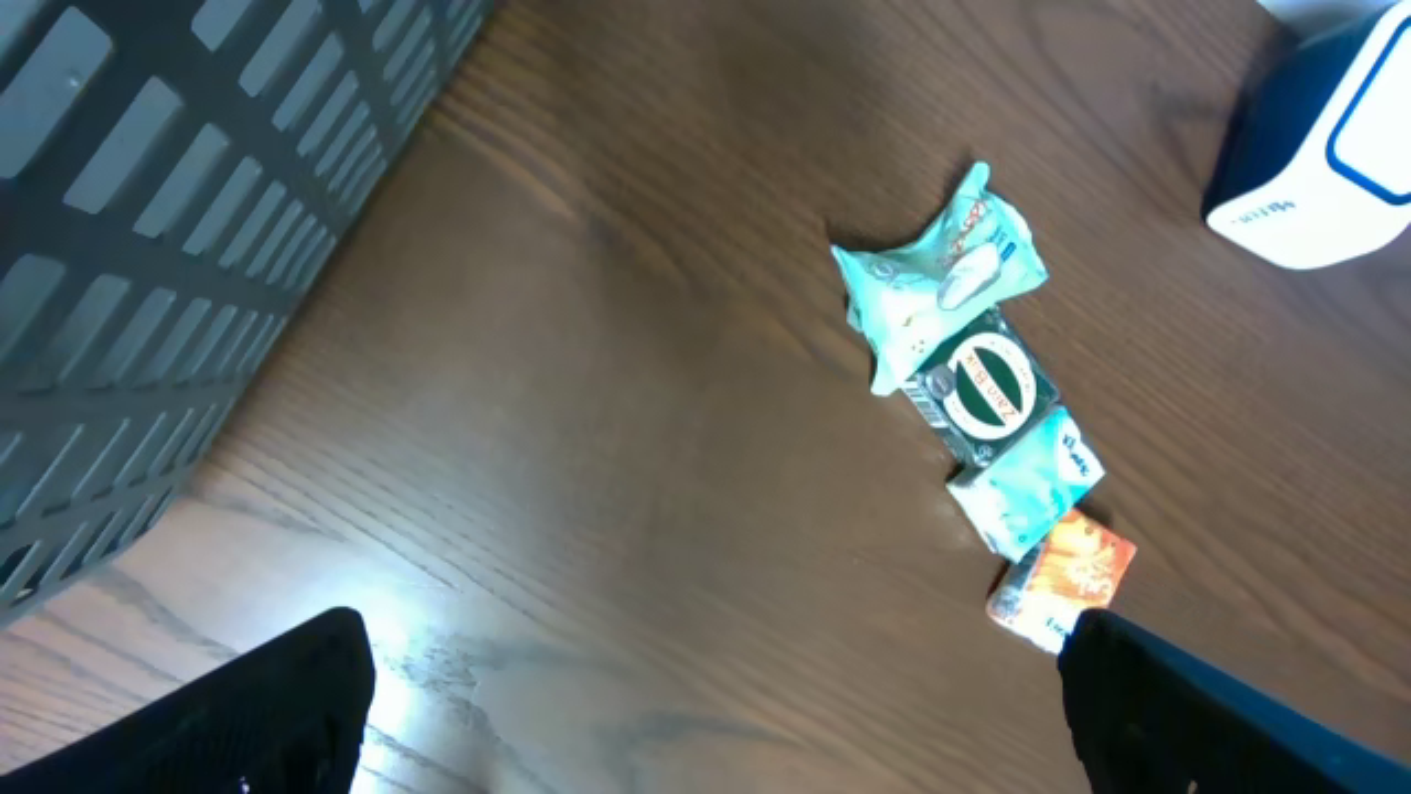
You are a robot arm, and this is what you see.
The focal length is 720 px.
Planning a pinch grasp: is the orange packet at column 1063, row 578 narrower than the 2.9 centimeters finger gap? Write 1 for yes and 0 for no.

0

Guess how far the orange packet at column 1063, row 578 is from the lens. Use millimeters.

379 millimeters

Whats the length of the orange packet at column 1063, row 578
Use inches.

2.9 inches

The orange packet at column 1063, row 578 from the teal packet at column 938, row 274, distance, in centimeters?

17.6 centimeters

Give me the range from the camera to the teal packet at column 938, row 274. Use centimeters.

35.8 centimeters

